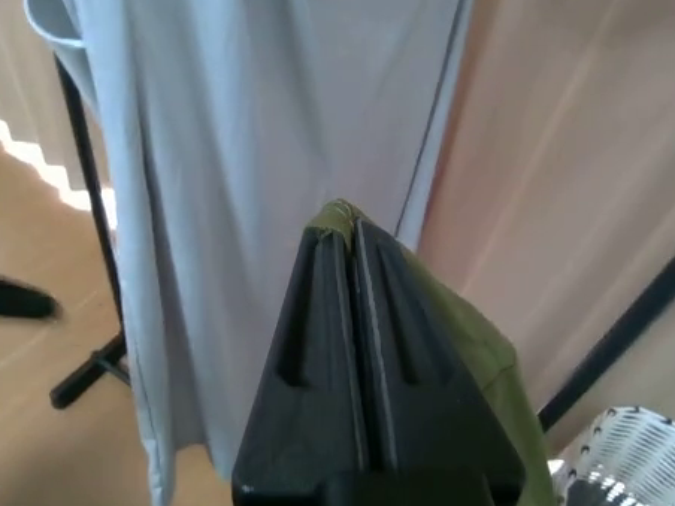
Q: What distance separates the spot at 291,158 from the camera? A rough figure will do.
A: The distance between the lens and the spot at 291,158 is 0.43 metres.
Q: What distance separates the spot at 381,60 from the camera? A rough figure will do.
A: The distance between the lens and the spot at 381,60 is 0.45 metres.
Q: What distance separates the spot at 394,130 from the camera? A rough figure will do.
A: The distance between the lens and the spot at 394,130 is 0.54 metres.
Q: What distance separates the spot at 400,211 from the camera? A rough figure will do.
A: The distance between the lens and the spot at 400,211 is 0.68 metres.
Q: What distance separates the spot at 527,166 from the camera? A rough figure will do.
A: The distance between the lens and the spot at 527,166 is 0.67 metres.
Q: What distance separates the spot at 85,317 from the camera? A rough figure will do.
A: The distance between the lens and the spot at 85,317 is 1.04 metres.
